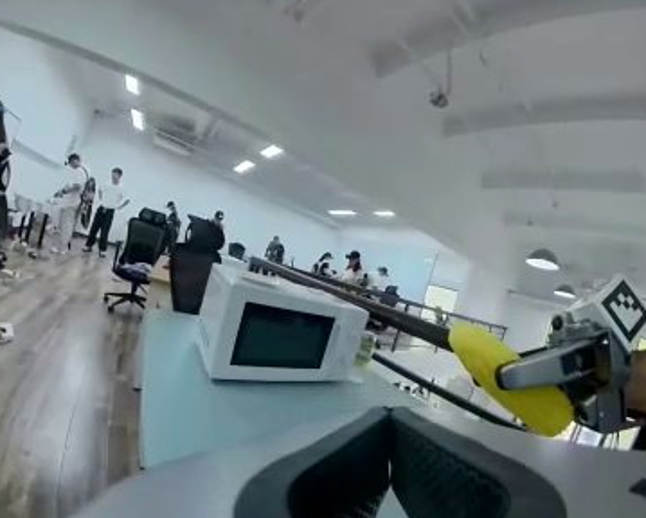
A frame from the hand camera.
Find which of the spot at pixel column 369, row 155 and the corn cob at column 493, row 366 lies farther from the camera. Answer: the spot at pixel column 369, row 155
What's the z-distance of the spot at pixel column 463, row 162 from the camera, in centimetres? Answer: 420.2 cm
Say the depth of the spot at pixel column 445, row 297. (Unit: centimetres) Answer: 501.9 cm
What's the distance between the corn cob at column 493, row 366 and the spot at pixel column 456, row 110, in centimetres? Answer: 399.3 cm
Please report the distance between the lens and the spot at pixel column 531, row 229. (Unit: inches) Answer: 181.4 in
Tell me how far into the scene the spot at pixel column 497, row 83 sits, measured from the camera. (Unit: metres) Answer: 2.420 m
